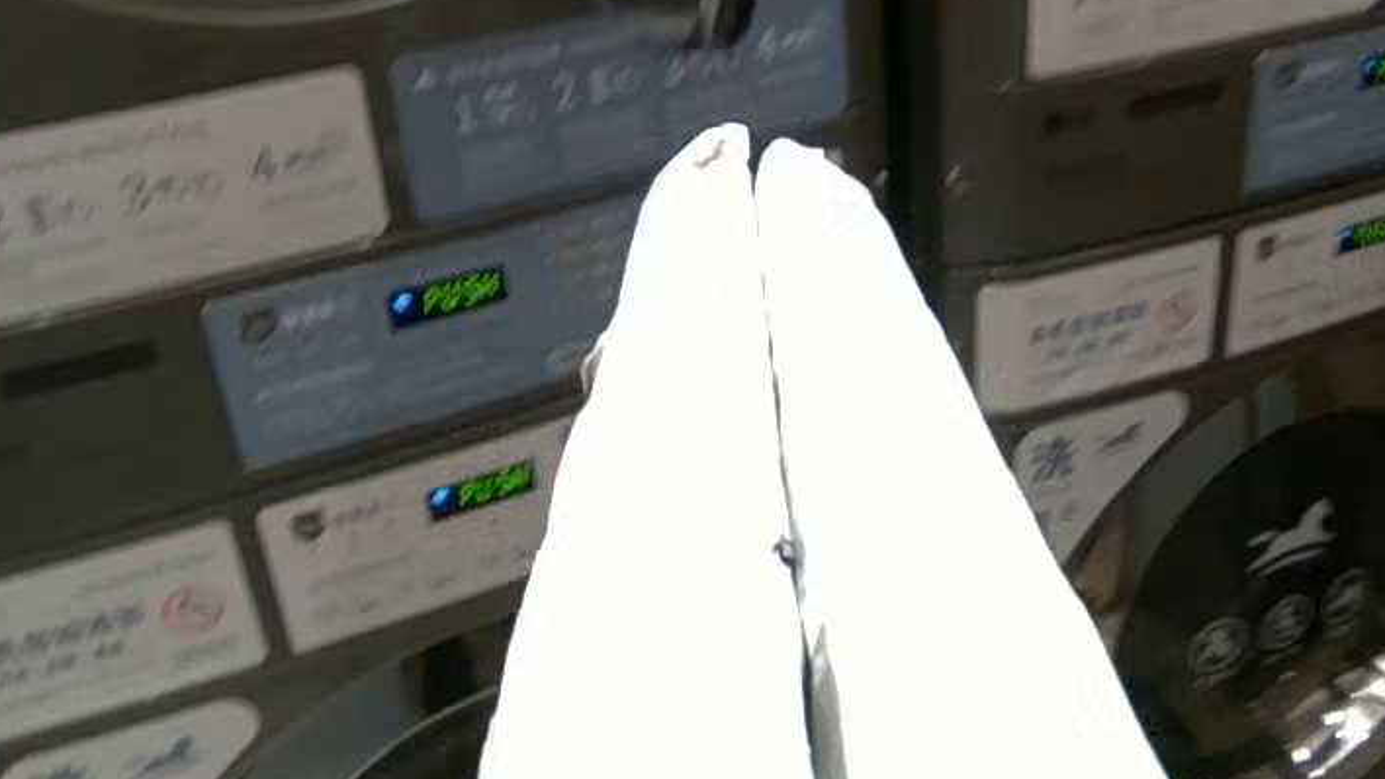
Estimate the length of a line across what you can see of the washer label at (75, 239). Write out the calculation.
Physical span: about 9.3 cm
Edge pixels: (54, 126), (88, 305)
Span in the image = sqrt((88 - 54)^2 + (305 - 126)^2) = 182 px
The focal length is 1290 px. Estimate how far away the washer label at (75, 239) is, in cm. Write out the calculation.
Distance from the camera = focal length * physical span / span in the image = 1290 * 9.3 / 182 = 65.9 cm
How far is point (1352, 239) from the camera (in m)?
0.98
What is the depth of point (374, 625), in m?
0.80
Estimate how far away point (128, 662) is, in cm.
74.3
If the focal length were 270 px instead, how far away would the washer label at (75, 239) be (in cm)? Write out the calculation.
Distance from the camera = focal length * physical span / span in the image = 270 * 9.3 / 182 = 13.8 cm
